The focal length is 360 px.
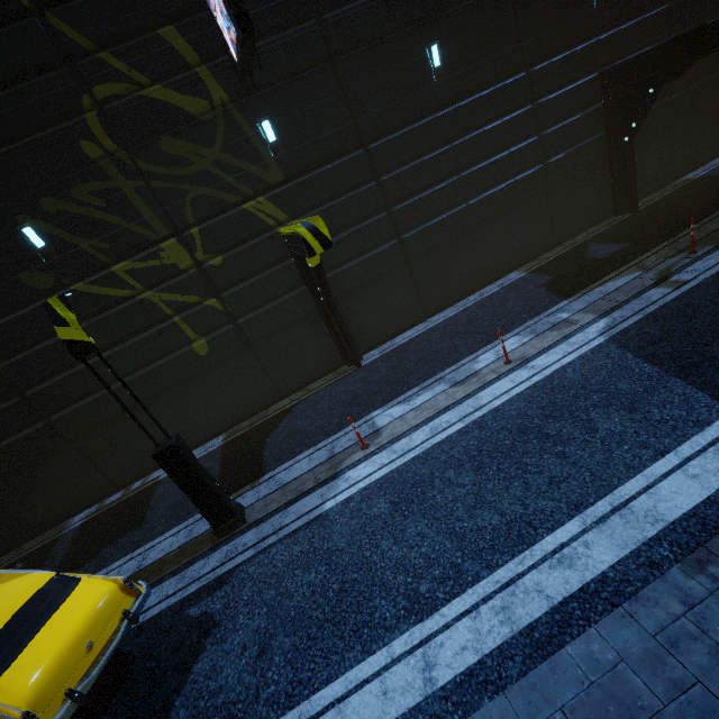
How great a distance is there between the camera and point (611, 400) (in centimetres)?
668

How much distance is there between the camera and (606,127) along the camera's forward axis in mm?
12766

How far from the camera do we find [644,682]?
3.59 m

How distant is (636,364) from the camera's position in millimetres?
7172

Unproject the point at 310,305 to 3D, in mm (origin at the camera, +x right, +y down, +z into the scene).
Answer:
(-1583, -1765, 11648)

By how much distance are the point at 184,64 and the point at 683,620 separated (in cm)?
1368

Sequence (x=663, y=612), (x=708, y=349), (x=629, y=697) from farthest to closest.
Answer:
1. (x=708, y=349)
2. (x=663, y=612)
3. (x=629, y=697)

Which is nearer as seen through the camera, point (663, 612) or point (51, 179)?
point (663, 612)

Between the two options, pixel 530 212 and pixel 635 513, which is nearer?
pixel 635 513

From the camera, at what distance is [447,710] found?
400 cm

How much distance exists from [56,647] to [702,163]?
80.1ft

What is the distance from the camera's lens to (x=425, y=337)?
12008 mm

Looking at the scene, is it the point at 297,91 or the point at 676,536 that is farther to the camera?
the point at 297,91

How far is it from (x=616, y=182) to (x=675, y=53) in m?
3.90

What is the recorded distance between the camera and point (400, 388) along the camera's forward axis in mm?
10000

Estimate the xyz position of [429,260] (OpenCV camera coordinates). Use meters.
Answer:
(2.47, -3.50, 12.65)

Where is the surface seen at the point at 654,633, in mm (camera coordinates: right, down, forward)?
(3159, 2931, 3852)

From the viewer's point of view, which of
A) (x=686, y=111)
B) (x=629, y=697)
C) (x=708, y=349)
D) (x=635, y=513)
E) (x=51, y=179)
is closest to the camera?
(x=629, y=697)

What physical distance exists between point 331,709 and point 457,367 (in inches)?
287

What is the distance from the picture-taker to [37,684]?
4582 mm

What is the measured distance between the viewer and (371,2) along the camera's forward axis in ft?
31.6

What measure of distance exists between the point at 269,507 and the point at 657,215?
1573 cm

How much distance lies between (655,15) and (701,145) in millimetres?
5551
